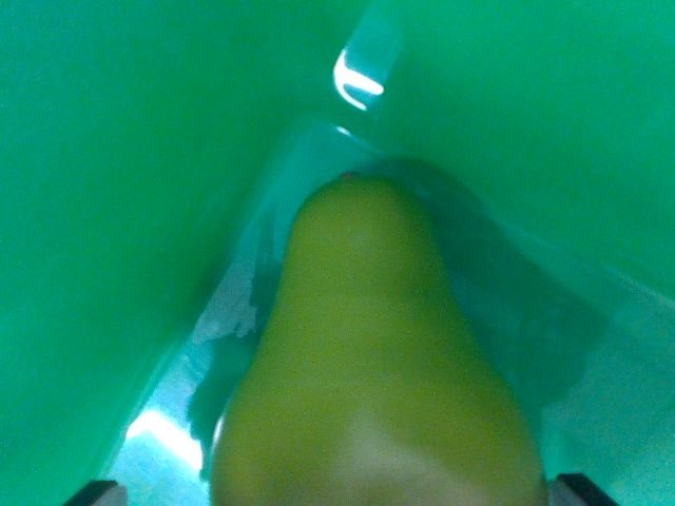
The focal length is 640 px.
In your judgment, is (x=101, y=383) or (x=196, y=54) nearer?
(x=196, y=54)

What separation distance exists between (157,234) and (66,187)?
0.03 m

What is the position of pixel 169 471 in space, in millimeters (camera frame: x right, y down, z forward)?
(-45, 55, 169)

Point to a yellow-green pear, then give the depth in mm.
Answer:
(369, 358), 114 mm

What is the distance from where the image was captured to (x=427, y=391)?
0.11m

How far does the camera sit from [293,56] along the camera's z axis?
0.427ft

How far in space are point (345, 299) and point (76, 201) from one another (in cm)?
5.0

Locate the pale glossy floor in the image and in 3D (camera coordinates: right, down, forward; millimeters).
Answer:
(527,316), at (47, 14, 162)

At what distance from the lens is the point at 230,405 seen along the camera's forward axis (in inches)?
4.98

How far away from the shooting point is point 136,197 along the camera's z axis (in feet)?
0.38

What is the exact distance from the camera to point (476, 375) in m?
0.12

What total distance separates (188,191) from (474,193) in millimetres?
70

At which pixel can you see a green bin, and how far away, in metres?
(127, 190), 0.113 metres

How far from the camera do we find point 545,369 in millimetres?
163

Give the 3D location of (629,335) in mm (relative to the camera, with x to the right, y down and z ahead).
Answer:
(71, 19, 161)

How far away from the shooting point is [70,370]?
129mm

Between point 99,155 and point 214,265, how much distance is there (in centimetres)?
6.3

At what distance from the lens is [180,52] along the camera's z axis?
106 millimetres

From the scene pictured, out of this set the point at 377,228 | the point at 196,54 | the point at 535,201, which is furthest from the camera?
the point at 535,201

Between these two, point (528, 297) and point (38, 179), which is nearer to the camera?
point (38, 179)
